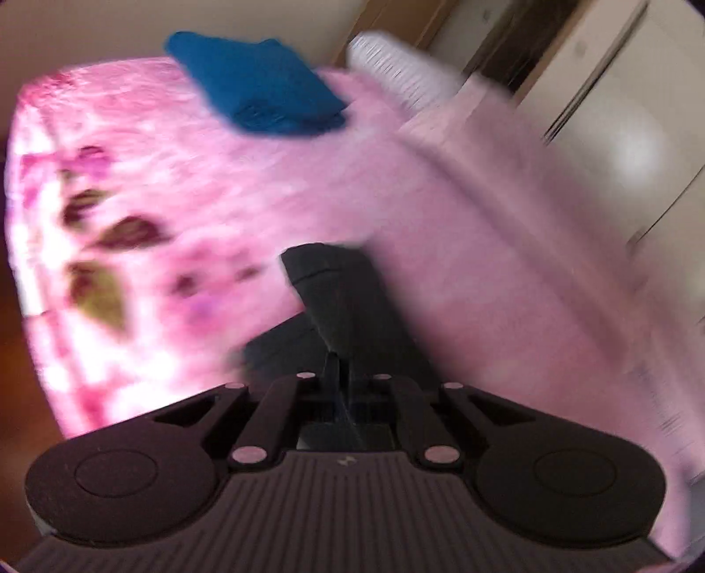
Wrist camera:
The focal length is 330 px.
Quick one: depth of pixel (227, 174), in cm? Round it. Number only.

31

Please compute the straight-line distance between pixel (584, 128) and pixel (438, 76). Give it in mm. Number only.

1596

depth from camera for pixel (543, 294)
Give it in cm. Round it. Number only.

53

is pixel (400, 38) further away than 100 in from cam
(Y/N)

N

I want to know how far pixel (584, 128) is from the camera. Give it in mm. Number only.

1495

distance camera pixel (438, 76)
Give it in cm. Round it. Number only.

66

